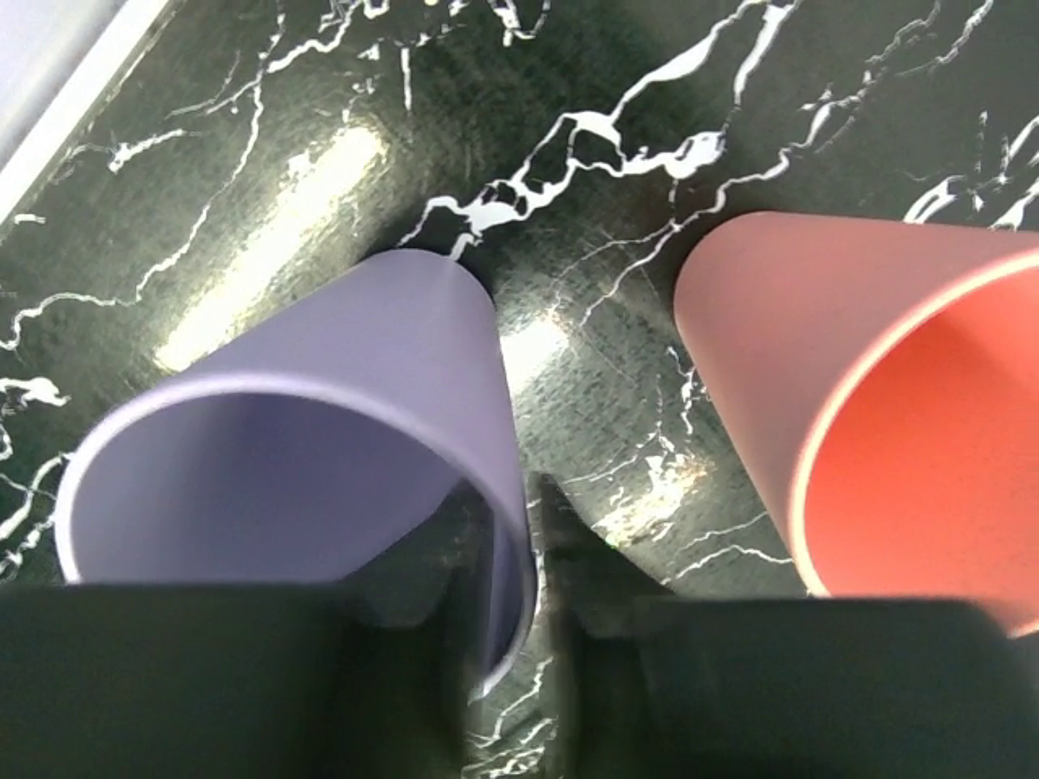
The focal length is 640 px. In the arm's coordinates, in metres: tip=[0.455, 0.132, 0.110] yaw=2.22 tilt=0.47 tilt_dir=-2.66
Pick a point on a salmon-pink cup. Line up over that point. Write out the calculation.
Salmon-pink cup: at (864, 349)
Spot straight below the gripper: (513, 477)
Gap right in the image: about 0.057 m
Gap up in the image: about 0.042 m
Image right, in the arm's axes = (cos(yaw), sin(yaw)) = (cos(2.22), sin(2.22)) = (-0.605, 0.797)
Image up, in the arm's axes = (-sin(yaw), cos(yaw)) = (-0.797, -0.605)
Move = gap right * image right + gap up * image up = 0.057 * (-0.605, 0.797) + 0.042 * (-0.797, -0.605) = (-0.068, 0.020) m
Target = tip + move = (0.455, 0.132) + (-0.068, 0.020) = (0.387, 0.152) m
Length of the move = sqrt((-0.068)^2 + 0.020^2) = 0.071 m
Already lined up (within 0.02 m)? 0.071 >= 0.02, so no
